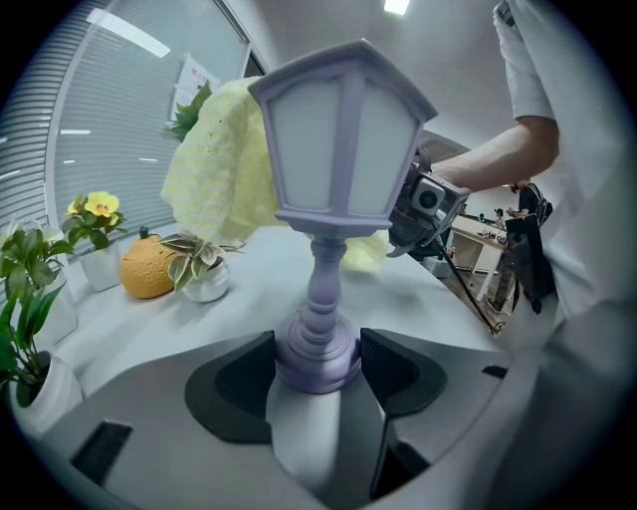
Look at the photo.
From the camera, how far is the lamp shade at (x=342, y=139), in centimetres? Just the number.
3.6
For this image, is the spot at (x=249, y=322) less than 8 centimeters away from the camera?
no
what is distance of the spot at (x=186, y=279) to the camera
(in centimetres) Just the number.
11.2
